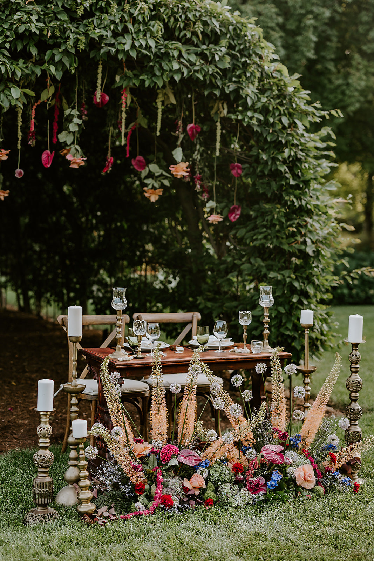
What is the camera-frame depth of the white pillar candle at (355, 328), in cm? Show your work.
Edges: (355, 314), (355, 343)
Actual size parallel to the image plane ≈ 16.3 cm
Size in pixels = 343 − 314 = 29 px
Focal length ≈ 490 px
Depth = focal length × actual size / size in pixels = 490 × 16.3 / 29 = 275.4 cm
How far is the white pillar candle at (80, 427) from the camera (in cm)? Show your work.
Edges: (79, 419), (79, 437)
Actual size parallel to the image plane ≈ 8.7 cm
Size in pixels = 437 − 419 = 18 px
Depth = focal length × actual size / size in pixels = 490 × 8.7 / 18 = 236.8 cm
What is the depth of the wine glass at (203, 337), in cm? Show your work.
Edges: (204, 325), (203, 346)
Actual size parallel to the image plane ≈ 12.7 cm
Size in pixels = √((204 − 203)² + (346 − 325)²) = 21 px
Depth = focal length × actual size / size in pixels = 490 × 12.7 / 21 = 296.3 cm
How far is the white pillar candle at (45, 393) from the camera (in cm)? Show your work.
Edges: (46, 379), (45, 411)
Actual size parallel to the image plane ≈ 15.3 cm
Size in pixels = √((46 − 45)² + (411 − 379)²) = 32 px
Depth = focal length × actual size / size in pixels = 490 × 15.3 / 32 = 234.3 cm
